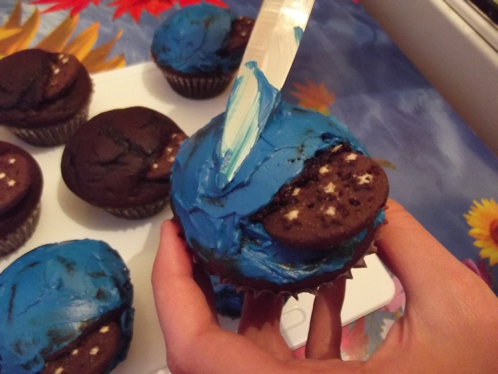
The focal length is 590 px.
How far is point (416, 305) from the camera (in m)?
0.197
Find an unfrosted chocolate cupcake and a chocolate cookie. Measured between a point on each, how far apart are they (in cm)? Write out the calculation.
Unfrosted chocolate cupcake: at (123, 161), depth: about 26.3 cm
Chocolate cookie: at (327, 201), depth: about 18.6 cm
Difference across the image: about 8.2 cm
Depth difference = 26.3 - 18.6 = 7.7 cm
Total distance = sqrt(difference across the image^2 + depth difference^2) = sqrt(8.2^2 + 7.7^2) = 11.2 cm
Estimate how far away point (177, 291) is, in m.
0.205
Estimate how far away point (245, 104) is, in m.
0.198
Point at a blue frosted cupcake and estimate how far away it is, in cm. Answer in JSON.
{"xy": [280, 201], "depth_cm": 18.8}
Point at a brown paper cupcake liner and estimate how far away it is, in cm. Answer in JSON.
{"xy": [310, 290], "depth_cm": 20.5}
